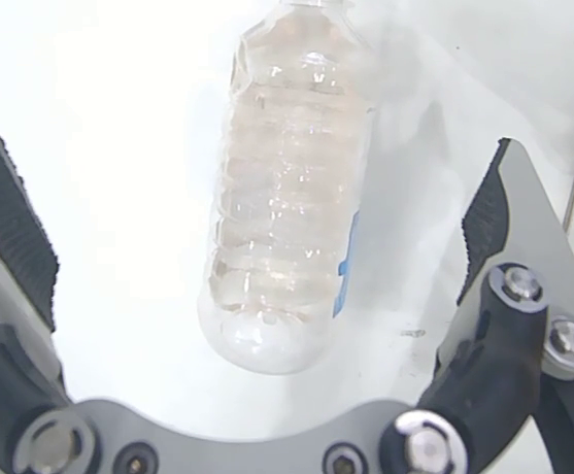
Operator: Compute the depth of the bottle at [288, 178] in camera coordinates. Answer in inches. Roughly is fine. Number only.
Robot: 7
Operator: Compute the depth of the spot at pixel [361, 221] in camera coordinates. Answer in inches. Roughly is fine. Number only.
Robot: 10
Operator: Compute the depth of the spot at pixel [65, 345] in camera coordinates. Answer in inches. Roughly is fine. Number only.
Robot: 12
